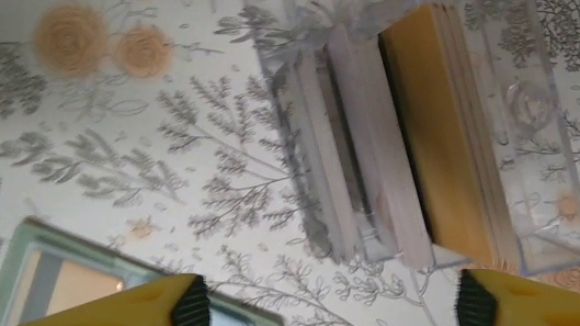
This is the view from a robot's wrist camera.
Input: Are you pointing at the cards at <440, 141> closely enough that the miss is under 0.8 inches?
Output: no
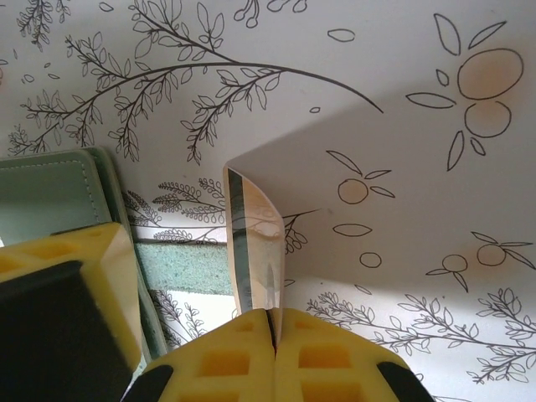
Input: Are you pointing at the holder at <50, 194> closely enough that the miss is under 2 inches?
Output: no
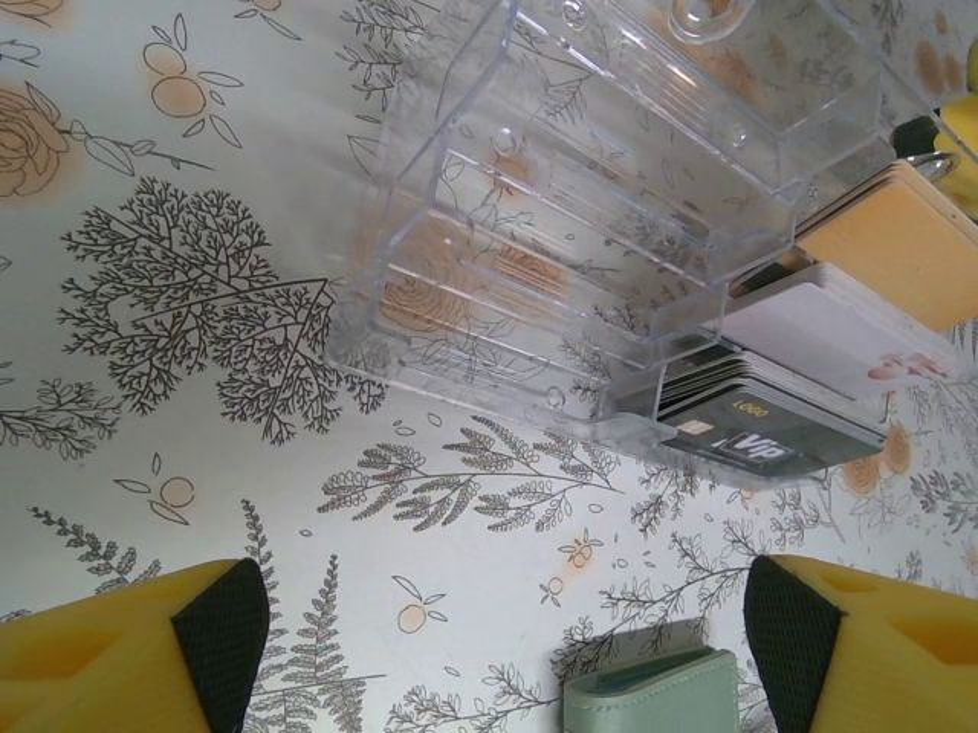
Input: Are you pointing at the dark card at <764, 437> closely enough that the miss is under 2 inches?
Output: no
